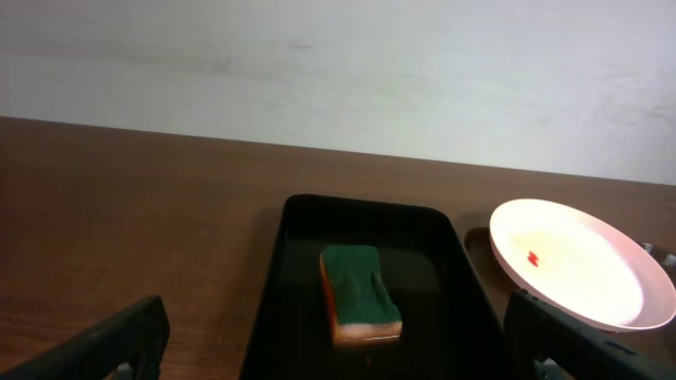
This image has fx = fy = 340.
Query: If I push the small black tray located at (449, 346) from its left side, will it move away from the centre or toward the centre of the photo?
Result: away from the centre
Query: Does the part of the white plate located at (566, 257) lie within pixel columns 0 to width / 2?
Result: no
